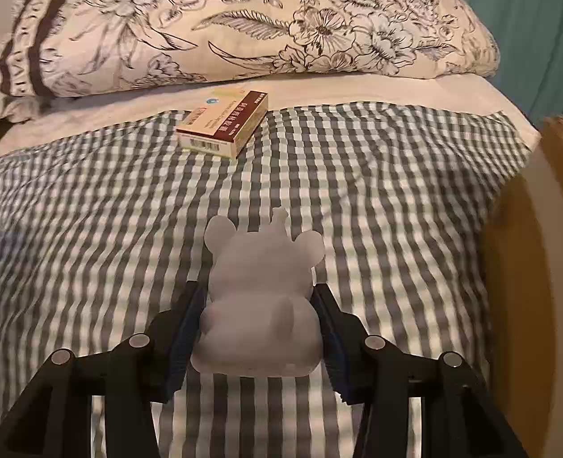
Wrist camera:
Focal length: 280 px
<question>Range to the red-and-cream medicine box located at (223, 125)? (in inches)</question>
<answer>10.7 inches</answer>
<question>farther from camera: point (382, 356) or the floral pillow located at (257, 15)?</question>
<answer>the floral pillow located at (257, 15)</answer>
<question>Which is closest to the camera between the checked bedsheet located at (123, 194) and the white bear figurine located at (259, 297)?</question>
<answer>the white bear figurine</answer>
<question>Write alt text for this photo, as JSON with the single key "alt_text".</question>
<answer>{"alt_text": "A black gripper reaches toward a pale bear-shaped figure on a checked cloth, with a small box and a floral pillow behind it."}</answer>
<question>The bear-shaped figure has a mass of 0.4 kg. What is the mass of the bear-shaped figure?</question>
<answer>The bear-shaped figure has a mass of 0.4 kg.</answer>
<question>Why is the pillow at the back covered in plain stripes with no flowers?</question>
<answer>It isn't plain stripes; the pillow has a floral pattern drawn in dark lines on a pale background.</answer>
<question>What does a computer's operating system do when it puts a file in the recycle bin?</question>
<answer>It sets the file aside so that it can still be restored until the bin is emptied.</answer>
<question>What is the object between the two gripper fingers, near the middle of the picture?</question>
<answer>It is a pale grey, bear-shaped figure with rounded ears.</answer>
